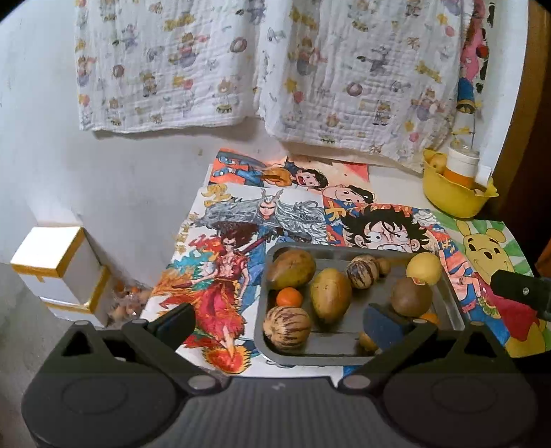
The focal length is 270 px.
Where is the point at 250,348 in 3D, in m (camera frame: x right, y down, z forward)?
(-0.030, 0.148, 0.287)

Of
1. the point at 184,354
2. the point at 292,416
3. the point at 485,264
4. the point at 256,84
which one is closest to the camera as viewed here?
the point at 292,416

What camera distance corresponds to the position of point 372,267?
344 millimetres

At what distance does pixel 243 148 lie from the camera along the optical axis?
640 mm

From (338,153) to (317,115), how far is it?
0.388ft

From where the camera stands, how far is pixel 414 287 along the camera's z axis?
1.012ft

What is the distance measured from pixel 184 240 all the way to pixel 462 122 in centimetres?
71.6

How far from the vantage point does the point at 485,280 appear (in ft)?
1.231

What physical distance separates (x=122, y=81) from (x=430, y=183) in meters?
0.782

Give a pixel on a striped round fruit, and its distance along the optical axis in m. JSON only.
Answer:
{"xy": [287, 327], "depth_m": 0.261}

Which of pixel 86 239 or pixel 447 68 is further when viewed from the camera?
pixel 86 239

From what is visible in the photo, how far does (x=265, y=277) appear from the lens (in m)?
0.359

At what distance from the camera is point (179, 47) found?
1.530 ft

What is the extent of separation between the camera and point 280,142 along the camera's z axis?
23.86 inches

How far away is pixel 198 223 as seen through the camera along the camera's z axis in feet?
1.457

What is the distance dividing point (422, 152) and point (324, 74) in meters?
0.323

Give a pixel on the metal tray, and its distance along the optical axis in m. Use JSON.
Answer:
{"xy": [450, 308], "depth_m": 0.324}

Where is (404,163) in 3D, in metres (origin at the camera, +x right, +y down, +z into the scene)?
(0.331, -0.162, 0.610)

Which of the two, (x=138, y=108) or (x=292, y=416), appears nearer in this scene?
(x=292, y=416)
